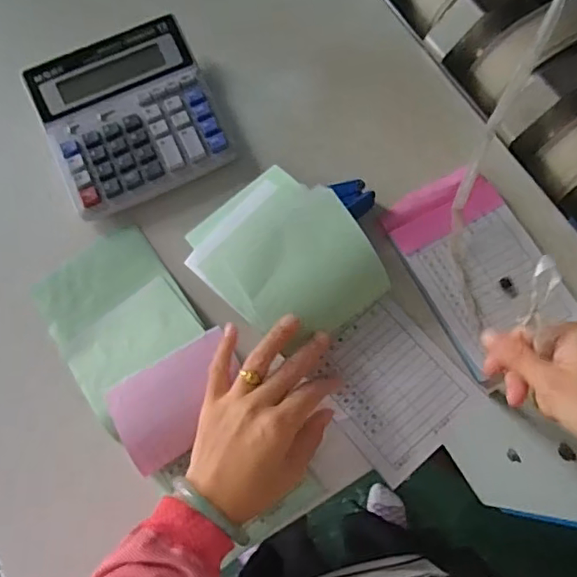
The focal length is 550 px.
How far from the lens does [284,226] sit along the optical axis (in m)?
0.458

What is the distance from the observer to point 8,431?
468 mm

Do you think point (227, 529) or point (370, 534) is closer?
point (227, 529)

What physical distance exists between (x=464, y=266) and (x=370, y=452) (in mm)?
176

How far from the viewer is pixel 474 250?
1.581ft

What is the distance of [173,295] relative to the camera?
1.556 ft

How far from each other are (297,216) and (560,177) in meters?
0.259

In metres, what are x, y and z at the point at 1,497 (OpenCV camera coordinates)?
(-0.233, 0.169, 0.446)

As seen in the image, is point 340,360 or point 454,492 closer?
point 340,360

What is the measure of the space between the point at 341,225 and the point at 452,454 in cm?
89.1

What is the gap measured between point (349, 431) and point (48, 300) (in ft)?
0.945

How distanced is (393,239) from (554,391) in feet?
0.638

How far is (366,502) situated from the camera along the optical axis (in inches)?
47.42

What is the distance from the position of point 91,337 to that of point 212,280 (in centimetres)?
11.8

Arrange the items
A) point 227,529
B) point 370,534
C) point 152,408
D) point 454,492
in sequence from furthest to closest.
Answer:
point 454,492 > point 370,534 > point 152,408 > point 227,529

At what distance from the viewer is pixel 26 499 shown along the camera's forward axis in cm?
45.2

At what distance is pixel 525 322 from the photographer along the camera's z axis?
0.362m

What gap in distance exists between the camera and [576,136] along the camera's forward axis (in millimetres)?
505

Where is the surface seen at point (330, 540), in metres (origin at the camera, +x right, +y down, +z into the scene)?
(0.093, 0.559, 1.219)

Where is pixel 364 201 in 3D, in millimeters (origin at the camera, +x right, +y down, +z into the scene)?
(68, -78, 492)

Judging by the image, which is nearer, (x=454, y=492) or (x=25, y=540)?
(x=25, y=540)

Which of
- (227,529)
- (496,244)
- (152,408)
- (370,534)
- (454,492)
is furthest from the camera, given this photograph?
(454,492)

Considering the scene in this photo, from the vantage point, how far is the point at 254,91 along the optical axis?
550 millimetres
